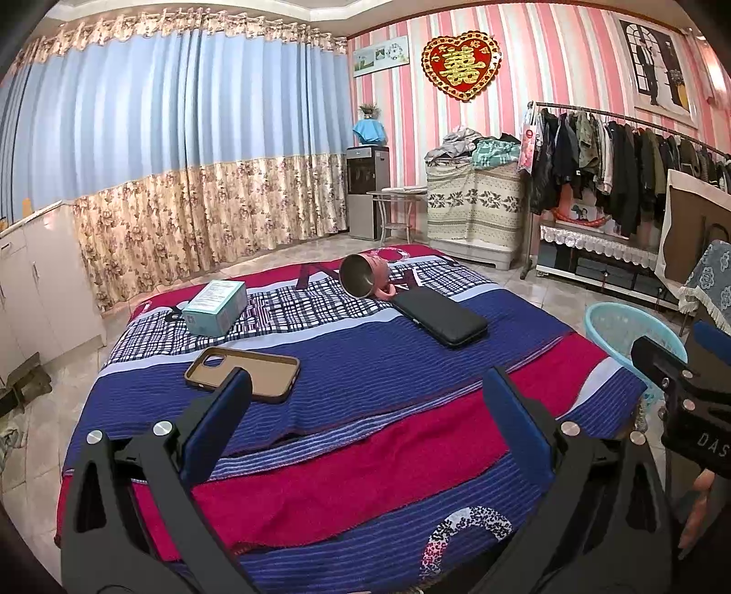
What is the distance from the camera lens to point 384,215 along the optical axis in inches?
112.29

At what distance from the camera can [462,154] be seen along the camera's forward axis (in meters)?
1.915

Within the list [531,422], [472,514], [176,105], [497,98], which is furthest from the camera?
[497,98]

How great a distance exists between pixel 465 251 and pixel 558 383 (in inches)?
80.52

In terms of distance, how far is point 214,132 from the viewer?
1898 millimetres

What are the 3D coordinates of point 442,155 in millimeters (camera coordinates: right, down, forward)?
(611, -1077, 2008)

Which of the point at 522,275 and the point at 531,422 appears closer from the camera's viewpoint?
the point at 531,422

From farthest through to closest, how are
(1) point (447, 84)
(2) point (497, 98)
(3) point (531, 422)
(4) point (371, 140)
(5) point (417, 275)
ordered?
(4) point (371, 140) → (1) point (447, 84) → (2) point (497, 98) → (5) point (417, 275) → (3) point (531, 422)

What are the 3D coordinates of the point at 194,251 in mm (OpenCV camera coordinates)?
(-1471, -337, 2111)

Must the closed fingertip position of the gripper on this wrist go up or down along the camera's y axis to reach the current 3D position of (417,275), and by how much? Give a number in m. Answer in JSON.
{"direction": "up", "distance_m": 0.065}

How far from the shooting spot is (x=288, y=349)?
374mm

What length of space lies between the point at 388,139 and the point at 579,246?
87.63 inches

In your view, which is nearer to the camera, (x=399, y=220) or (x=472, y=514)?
(x=472, y=514)

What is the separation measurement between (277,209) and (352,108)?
5.179 ft

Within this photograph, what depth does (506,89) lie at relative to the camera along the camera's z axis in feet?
5.902

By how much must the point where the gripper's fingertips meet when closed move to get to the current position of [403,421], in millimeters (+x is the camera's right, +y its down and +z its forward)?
(37, 92, 120)

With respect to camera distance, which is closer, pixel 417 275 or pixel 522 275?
pixel 417 275

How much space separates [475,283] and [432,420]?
33.2 centimetres

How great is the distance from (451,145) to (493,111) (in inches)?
27.10

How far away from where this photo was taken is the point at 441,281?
1.775 ft

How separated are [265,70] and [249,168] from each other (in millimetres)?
1070

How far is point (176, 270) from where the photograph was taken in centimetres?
200.5

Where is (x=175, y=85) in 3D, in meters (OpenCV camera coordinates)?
(-1.580, -1.709, 1.469)

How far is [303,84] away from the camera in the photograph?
7.689ft

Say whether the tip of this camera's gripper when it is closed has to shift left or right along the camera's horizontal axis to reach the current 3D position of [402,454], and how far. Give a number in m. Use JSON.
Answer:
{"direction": "right", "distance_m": 0.033}

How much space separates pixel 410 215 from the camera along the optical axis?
2.827m

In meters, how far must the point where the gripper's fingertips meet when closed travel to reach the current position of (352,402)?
0.170
